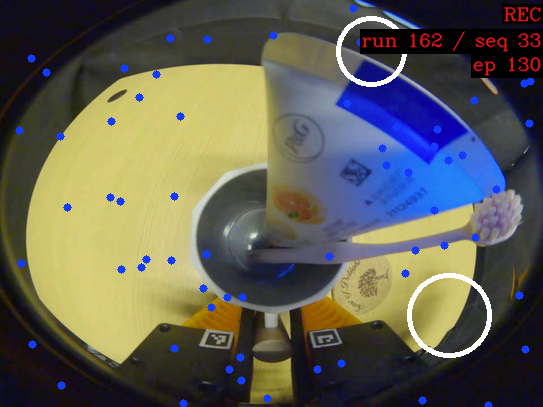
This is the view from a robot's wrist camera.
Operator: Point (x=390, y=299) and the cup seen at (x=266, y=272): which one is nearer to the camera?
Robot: The cup seen at (x=266, y=272)
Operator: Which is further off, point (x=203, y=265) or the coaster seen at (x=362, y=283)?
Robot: The coaster seen at (x=362, y=283)
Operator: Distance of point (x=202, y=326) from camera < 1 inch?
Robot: Nope
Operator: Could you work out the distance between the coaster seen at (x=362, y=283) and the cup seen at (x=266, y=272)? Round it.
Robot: Roughly 6 inches
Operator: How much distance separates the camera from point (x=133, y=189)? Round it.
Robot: Roughly 8 inches
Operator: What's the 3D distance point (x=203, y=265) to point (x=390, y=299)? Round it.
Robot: Roughly 11 inches
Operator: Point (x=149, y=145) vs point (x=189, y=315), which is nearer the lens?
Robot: Point (x=189, y=315)
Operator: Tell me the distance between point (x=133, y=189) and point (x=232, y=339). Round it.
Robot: Roughly 9 inches
